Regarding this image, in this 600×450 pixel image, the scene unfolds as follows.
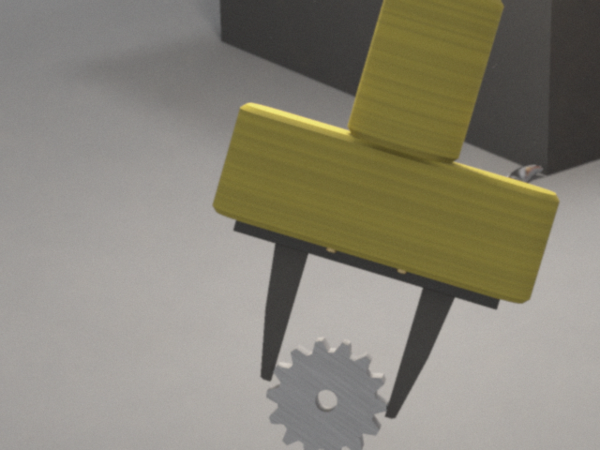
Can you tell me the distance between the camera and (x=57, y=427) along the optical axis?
1129 millimetres

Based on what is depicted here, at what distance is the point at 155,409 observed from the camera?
114.6 cm

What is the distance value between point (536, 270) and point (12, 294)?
0.442 metres

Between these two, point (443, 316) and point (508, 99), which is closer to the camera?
point (443, 316)

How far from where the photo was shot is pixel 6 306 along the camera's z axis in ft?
4.182

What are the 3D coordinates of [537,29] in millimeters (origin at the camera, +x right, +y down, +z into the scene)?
(163, -134, 1420)

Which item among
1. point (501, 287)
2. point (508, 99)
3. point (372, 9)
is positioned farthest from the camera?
point (372, 9)

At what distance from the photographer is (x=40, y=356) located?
120.9 cm

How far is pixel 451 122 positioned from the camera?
0.946 meters

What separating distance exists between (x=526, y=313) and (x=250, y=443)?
224 mm

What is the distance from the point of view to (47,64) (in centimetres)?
170.5

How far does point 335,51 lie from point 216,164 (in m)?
0.183

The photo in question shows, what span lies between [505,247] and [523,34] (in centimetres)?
51.0

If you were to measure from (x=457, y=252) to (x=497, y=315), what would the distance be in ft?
0.997

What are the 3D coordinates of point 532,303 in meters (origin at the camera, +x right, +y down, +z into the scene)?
(0.141, 0.048, 1.262)

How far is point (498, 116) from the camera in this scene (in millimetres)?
1478

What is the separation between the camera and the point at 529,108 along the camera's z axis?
1.448 meters

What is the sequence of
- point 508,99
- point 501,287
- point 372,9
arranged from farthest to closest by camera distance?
point 372,9 > point 508,99 > point 501,287

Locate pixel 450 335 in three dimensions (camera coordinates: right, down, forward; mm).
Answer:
(89, 65, 1224)

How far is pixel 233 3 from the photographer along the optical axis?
5.635 feet

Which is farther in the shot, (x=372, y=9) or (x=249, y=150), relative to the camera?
(x=372, y=9)

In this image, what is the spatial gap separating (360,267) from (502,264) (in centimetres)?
6.7

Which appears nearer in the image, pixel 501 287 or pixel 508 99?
pixel 501 287
